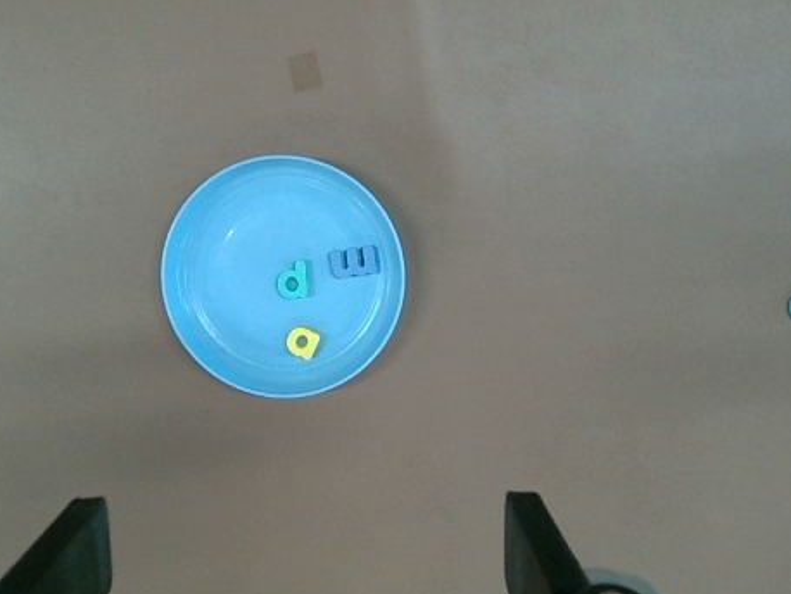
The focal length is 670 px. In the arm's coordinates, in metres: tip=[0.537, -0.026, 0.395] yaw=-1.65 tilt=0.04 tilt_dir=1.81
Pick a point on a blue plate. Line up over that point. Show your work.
Blue plate: at (201, 327)
Where the gripper would land: (357, 281)
Gap right in the image ≈ -0.131 m
Gap up in the image ≈ -0.034 m
Image right, in the arm's axes = (cos(yaw), sin(yaw)) = (cos(-1.65), sin(-1.65)) = (-0.079, -0.997)
Image up, in the arm's axes = (-sin(yaw), cos(yaw)) = (0.997, -0.079)
Move = gap right · image right + gap up · image up = -0.131 · (-0.079, -0.997) + (-0.034) · (0.997, -0.079) = (-0.024, 0.133) m
Target = tip + move = (0.537, -0.026) + (-0.024, 0.133) = (0.513, 0.107) m
Length of the move = √((-0.024)² + 0.133²) = 0.135 m
Lined up to begin with (within 0.02 m)? 0.135 ≥ 0.02, so no
